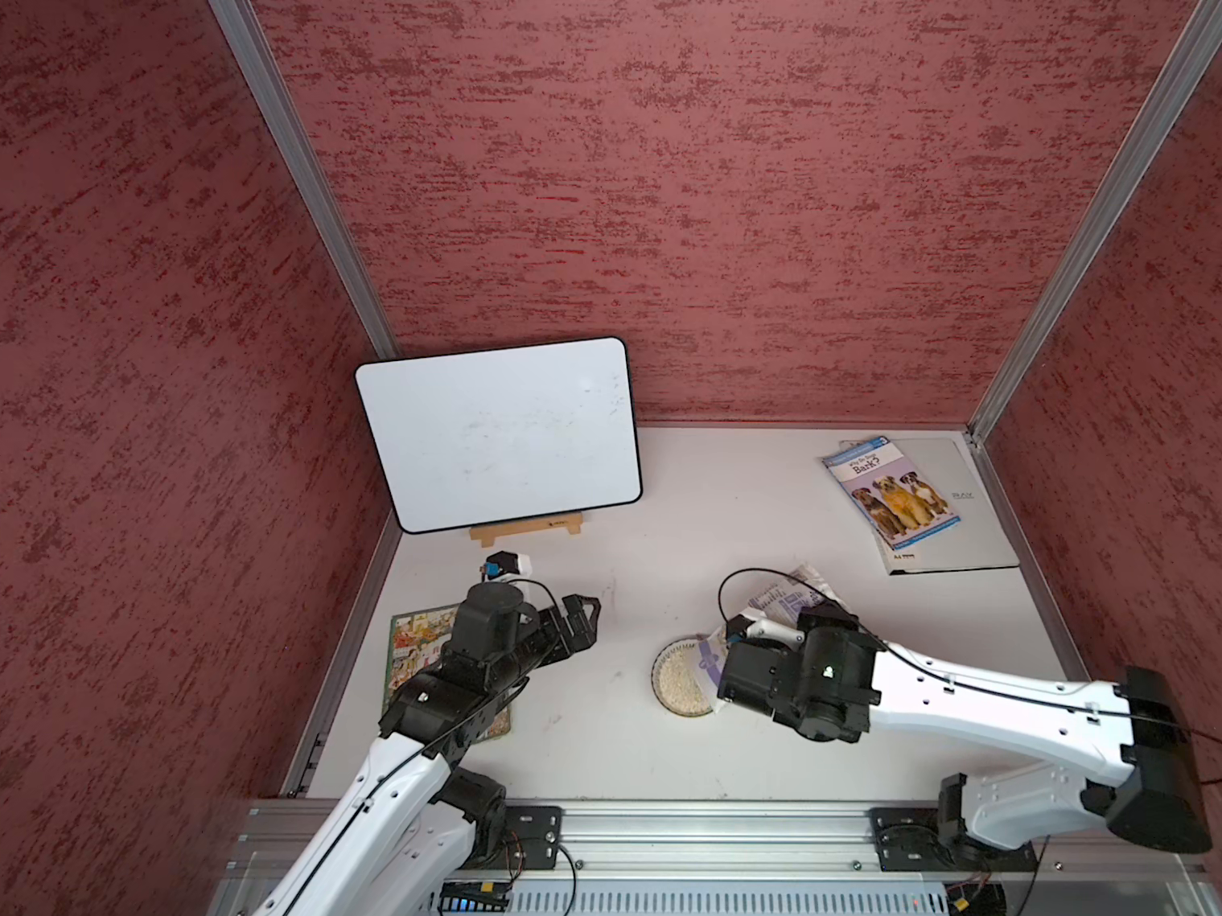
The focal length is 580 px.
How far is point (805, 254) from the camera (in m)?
0.968
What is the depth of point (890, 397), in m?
1.216
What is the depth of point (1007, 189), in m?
0.890
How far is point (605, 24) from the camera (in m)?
0.728
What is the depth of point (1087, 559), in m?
0.953
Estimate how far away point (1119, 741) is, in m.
0.416
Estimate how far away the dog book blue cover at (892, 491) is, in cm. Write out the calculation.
Endpoints: (857, 446), (927, 536)
Physical size ≈ 22.1 cm
Size in pixels = √((927 − 857)² + (536 − 446)²) = 114 px
Distance from the camera = focal length × physical size ÷ size in pixels = 580 × 22.1 ÷ 114 = 112.4 cm
